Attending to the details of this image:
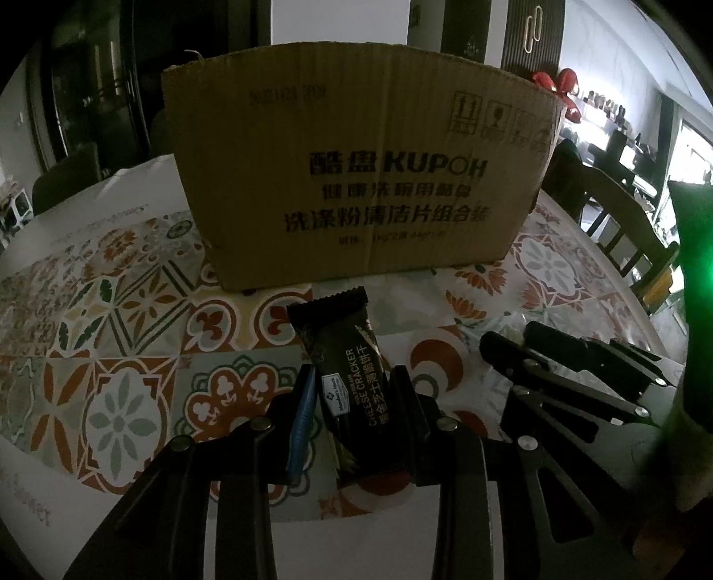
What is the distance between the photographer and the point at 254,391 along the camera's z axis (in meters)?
0.138

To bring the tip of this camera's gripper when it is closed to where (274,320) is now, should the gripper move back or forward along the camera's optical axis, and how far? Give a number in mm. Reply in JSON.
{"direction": "forward", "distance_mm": 37}

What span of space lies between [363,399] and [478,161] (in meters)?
0.140

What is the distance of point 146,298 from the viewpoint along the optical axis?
175mm

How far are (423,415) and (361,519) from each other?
0.068m

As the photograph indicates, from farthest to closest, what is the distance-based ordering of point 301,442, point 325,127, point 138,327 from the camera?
point 138,327
point 325,127
point 301,442

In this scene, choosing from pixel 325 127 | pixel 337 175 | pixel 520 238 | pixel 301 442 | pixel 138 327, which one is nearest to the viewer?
pixel 301 442

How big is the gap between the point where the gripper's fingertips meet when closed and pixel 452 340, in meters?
0.072

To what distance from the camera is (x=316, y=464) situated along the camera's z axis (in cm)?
11.5

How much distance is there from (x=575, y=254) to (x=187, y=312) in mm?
386

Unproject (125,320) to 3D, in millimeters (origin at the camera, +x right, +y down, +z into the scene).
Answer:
(-179, 13, 160)

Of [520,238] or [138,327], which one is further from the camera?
[520,238]

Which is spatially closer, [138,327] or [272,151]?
[272,151]

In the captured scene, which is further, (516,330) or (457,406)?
(516,330)

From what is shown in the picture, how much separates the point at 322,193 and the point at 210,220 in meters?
0.062

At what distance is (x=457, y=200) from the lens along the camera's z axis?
151mm

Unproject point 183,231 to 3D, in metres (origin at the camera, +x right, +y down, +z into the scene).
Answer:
(-0.170, -0.072, 0.231)

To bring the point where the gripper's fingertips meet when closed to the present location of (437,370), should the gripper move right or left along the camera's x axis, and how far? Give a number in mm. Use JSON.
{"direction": "right", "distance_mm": 49}

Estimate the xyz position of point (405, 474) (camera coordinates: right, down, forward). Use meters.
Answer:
(0.025, 0.082, 0.112)

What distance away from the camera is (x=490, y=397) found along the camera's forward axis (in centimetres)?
13.9

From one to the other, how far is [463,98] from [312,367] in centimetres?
14.7

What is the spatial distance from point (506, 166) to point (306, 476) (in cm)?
20.3

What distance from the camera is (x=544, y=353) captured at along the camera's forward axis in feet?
0.478

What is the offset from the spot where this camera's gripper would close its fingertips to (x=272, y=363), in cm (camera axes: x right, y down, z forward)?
(-4.5, 0.0, 1.8)

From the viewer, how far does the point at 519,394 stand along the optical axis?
0.283 feet

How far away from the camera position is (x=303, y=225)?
0.146 metres

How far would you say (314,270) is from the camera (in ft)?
0.578
